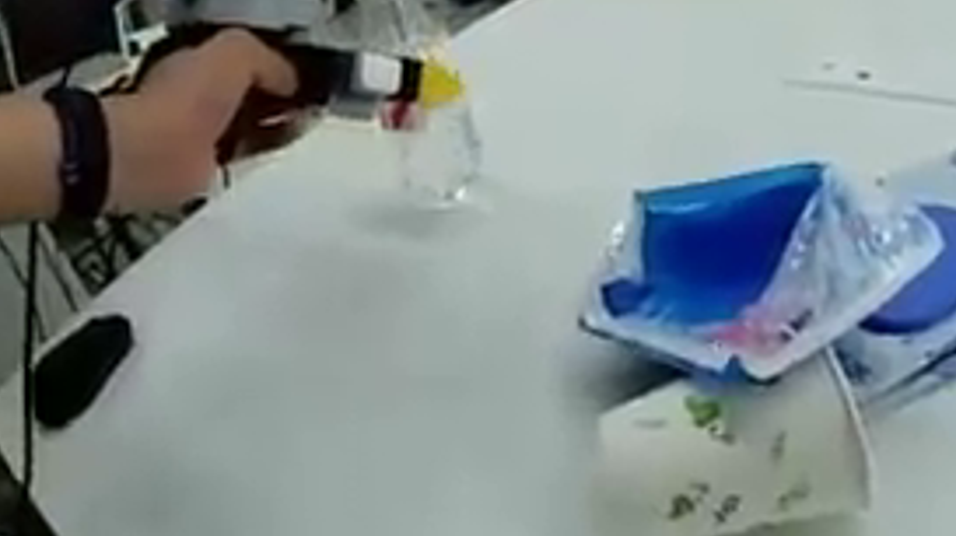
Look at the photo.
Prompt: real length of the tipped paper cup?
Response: ~9 cm

